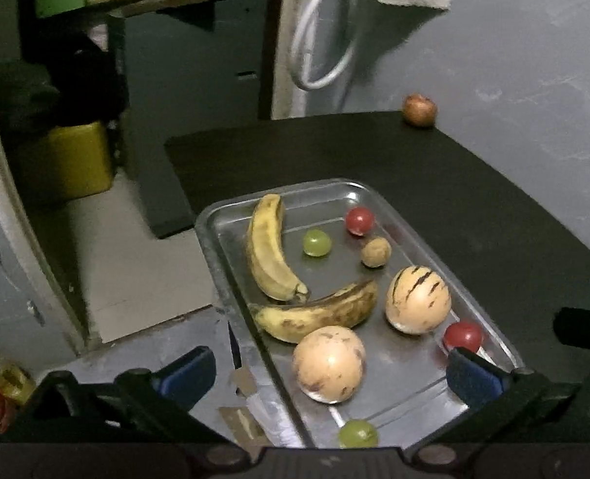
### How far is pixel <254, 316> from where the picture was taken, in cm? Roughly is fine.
28cm

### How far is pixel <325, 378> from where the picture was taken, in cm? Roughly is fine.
21cm

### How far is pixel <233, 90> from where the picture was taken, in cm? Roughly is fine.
116cm

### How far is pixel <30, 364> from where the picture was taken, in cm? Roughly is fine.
87cm

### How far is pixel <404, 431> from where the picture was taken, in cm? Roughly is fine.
22cm

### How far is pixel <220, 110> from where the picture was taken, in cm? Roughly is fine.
119cm

